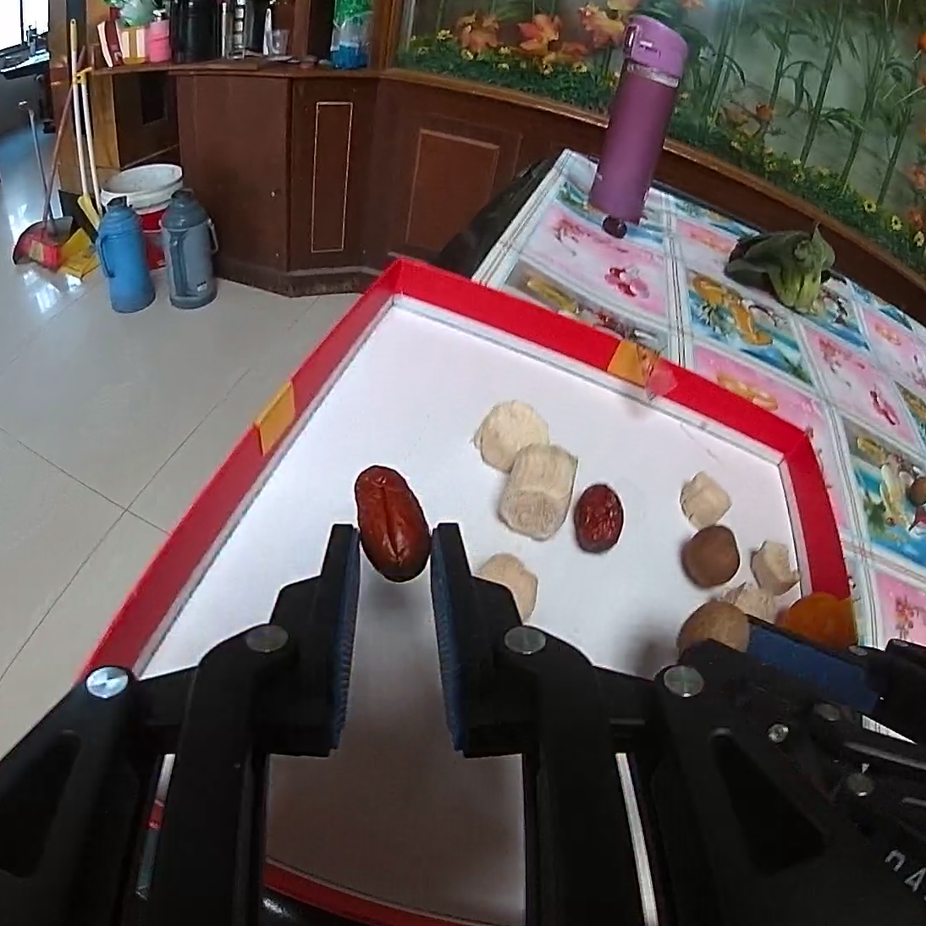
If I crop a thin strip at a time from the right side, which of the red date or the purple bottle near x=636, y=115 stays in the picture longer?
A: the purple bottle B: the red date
B
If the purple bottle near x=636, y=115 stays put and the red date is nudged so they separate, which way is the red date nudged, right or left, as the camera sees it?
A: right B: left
B
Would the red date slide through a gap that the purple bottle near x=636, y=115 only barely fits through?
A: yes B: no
A
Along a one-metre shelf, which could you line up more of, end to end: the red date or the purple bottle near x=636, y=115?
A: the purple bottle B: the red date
B
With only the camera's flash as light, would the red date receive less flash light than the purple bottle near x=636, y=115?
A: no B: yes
A
